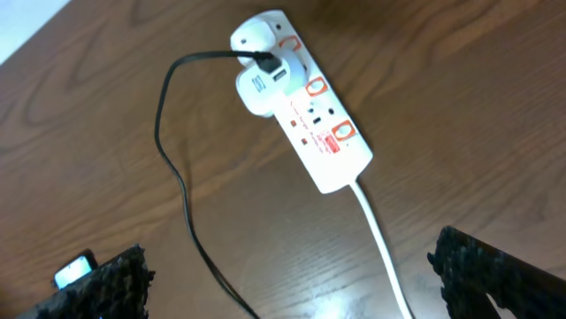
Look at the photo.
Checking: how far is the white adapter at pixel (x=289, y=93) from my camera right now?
Approx. 0.279 metres.
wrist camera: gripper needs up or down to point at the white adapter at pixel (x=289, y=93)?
Up.
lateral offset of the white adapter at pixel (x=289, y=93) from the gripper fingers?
Right by 0.008 metres.
